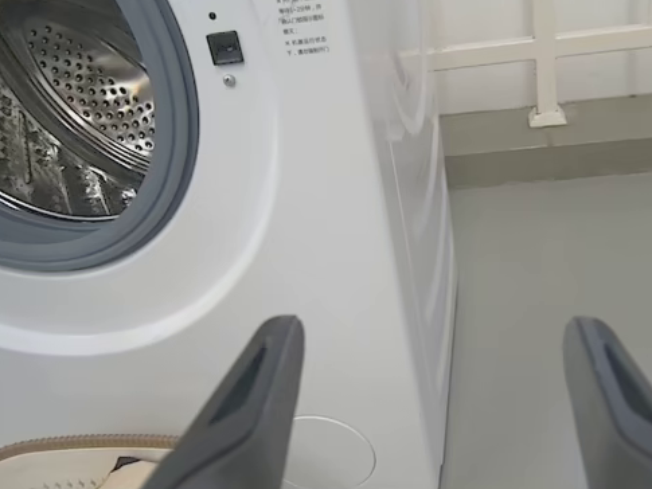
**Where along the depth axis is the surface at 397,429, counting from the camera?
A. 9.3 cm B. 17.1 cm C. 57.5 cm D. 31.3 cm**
C

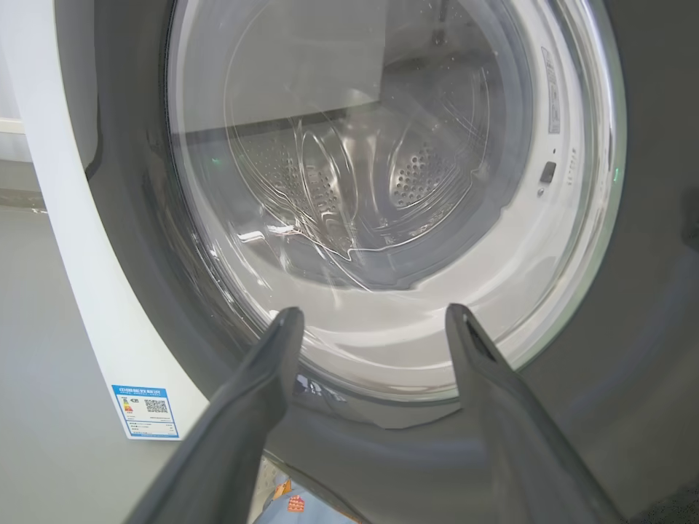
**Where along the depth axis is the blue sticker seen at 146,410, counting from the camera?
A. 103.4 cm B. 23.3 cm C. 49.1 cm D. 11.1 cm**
C

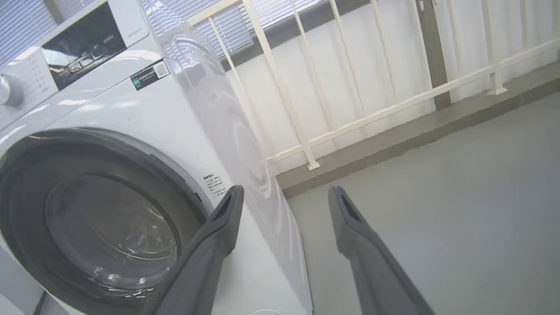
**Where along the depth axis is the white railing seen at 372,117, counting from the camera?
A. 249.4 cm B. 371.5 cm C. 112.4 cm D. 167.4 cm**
C

